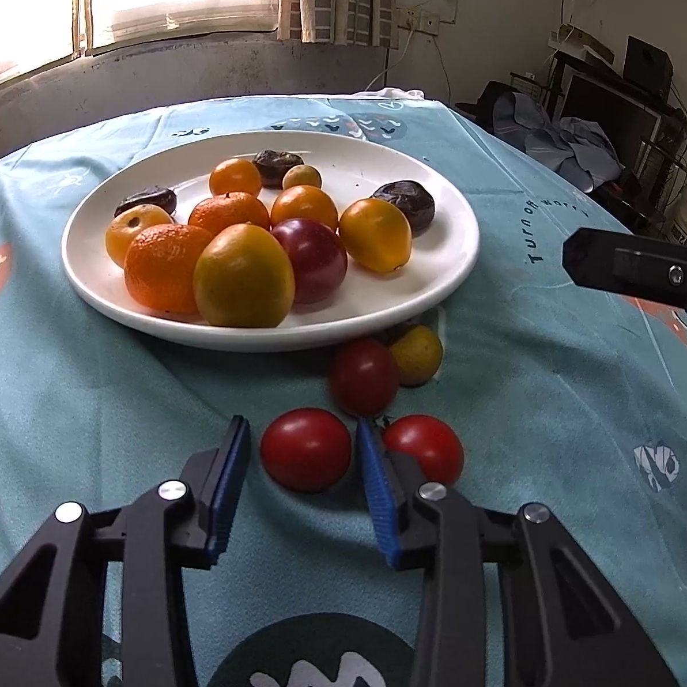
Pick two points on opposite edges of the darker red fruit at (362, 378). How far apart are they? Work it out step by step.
Physical size ≈ 2.6 cm
Opposite edges: (328, 383), (397, 374)
Size in the image = √((397 - 328)² + (383 - 374)²) = 70 px
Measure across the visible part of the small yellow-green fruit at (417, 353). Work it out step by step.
Physical size ≈ 2.4 cm
Opposite edges: (410, 328), (427, 382)
Size in the image = √((427 - 410)² + (382 - 328)²) = 57 px
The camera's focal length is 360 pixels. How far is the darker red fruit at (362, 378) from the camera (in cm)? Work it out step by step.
Distance = focal length × physical size / size in the image = 360 × 2.6 / 70 = 13.4 cm
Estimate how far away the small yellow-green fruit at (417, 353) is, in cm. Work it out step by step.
Distance = focal length × physical size / size in the image = 360 × 2.4 / 57 = 15.2 cm
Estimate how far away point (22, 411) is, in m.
0.124
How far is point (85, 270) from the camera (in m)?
0.158
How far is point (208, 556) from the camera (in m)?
0.065
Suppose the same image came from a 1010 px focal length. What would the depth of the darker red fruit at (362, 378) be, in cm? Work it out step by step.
Distance = focal length × physical size / size in the image = 1010 × 2.6 / 70 = 37.5 cm
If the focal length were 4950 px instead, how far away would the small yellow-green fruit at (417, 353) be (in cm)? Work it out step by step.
Distance = focal length × physical size / size in the image = 4950 × 2.4 / 57 = 208.4 cm
